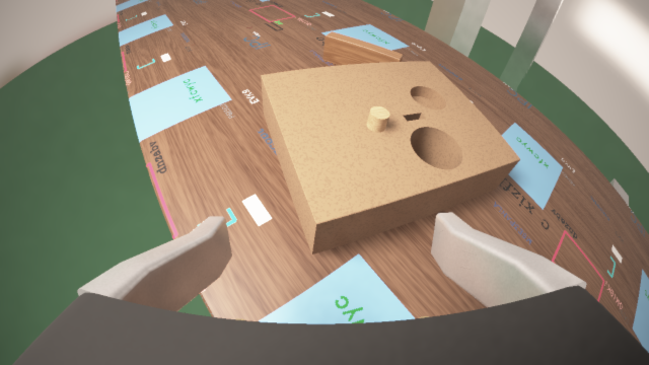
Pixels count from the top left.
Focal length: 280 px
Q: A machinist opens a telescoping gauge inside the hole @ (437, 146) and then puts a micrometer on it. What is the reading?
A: 4.9 cm
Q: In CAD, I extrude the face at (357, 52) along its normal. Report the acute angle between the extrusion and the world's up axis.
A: 90 degrees
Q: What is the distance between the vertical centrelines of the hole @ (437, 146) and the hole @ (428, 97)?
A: 7.2 cm
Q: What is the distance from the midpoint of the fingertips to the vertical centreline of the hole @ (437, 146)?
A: 14.2 cm
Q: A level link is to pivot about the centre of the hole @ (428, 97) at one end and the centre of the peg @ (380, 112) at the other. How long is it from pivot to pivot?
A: 8.3 cm
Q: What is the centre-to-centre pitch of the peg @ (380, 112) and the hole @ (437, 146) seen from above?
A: 5.5 cm
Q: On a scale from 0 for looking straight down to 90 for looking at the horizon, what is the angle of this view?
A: 36 degrees
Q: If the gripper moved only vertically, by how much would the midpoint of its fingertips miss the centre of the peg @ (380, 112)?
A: 13.0 cm
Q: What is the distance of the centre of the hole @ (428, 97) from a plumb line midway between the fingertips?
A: 20.6 cm
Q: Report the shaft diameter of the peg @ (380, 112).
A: 1.6 cm
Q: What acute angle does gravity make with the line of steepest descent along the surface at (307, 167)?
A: 90 degrees
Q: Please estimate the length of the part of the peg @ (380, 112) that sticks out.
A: 1.5 cm
